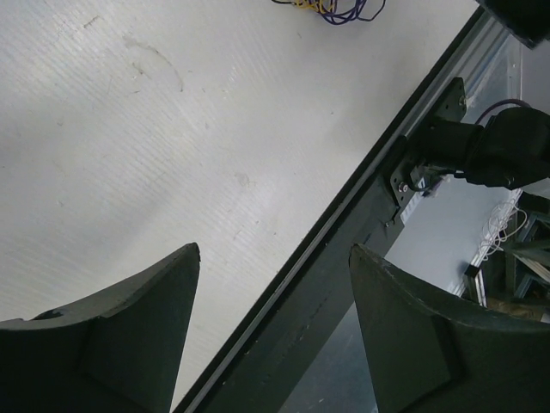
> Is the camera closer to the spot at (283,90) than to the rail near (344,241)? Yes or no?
Yes.
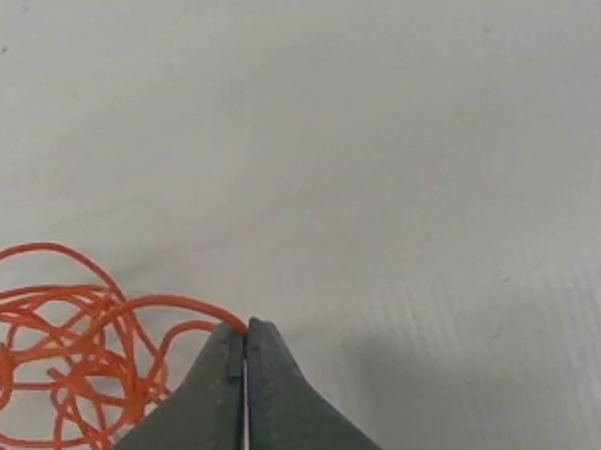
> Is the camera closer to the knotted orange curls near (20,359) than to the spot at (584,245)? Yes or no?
No.
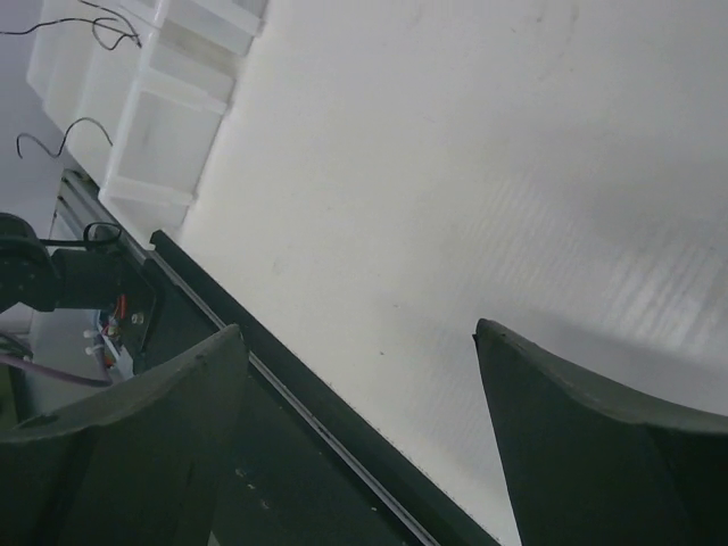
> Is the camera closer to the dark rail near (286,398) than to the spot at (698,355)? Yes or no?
No.
